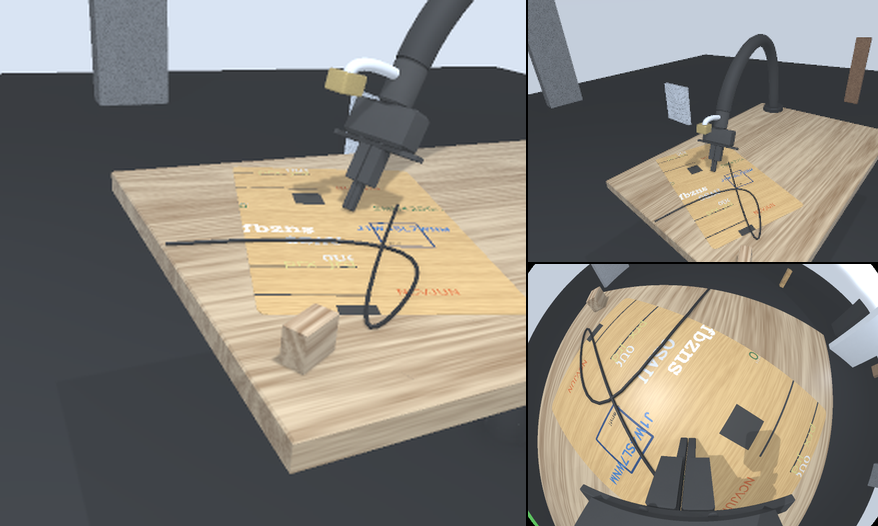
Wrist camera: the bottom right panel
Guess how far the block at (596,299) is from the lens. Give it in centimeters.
about 14.7 cm
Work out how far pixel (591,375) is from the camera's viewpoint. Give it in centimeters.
about 14.4 cm
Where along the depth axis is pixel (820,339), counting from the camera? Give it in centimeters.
about 17.3 cm
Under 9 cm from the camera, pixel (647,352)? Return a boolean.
false
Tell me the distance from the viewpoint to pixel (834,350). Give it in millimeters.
about 899 mm
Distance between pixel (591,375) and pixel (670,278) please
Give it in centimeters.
about 155.0 cm
